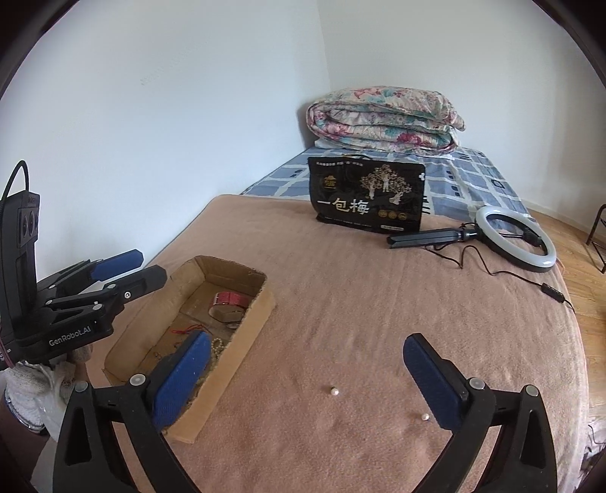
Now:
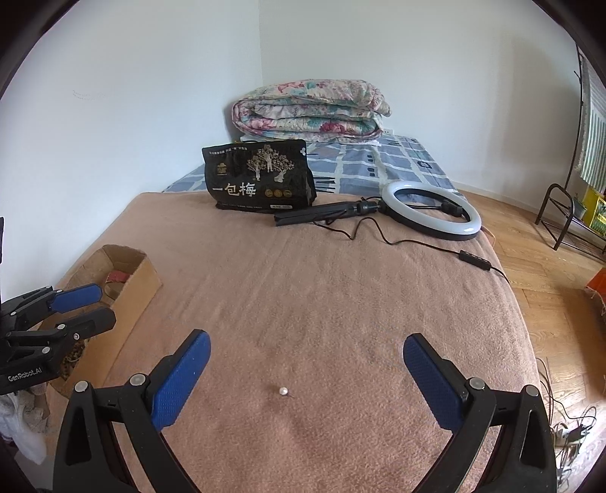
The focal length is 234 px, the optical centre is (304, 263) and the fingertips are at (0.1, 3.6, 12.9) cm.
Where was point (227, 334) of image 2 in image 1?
[366, 365]
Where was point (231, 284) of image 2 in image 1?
[360, 310]
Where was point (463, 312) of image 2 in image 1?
[546, 342]
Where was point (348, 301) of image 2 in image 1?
[468, 331]
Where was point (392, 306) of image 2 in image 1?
[500, 337]
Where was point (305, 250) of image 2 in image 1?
[424, 277]
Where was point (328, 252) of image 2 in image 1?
[444, 281]
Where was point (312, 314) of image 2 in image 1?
[442, 344]
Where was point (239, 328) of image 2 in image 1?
[377, 358]
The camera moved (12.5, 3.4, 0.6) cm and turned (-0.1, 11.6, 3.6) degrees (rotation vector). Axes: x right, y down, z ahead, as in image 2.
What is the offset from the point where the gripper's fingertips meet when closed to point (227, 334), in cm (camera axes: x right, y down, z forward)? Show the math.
Same point in image 1: (366, 365)
Lens distortion: too large to triangulate
Depth by eye ≈ 26.9 cm
Right of the camera ≈ -9.5 cm
Down from the camera ≈ 8.8 cm
From the fingertips = (right, down, depth) − fingertips = (-9.5, 8.8, 26.9) − (0.1, 3.6, 12.9) = (-9.6, 5.2, 14.0) cm
Between the fingers? no
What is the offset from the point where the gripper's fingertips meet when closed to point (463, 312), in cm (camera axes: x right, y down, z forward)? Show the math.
Same point in image 1: (546, 342)
Lens distortion: too large to triangulate
Depth by eye ≈ 26.9 cm
Right of the camera ≈ 22.4 cm
Down from the camera ≈ 6.9 cm
From the fingertips = (right, down, depth) − fingertips = (22.4, 6.9, 26.9) − (0.1, 3.6, 12.9) = (22.3, 3.3, 14.0) cm
Between the fingers? no
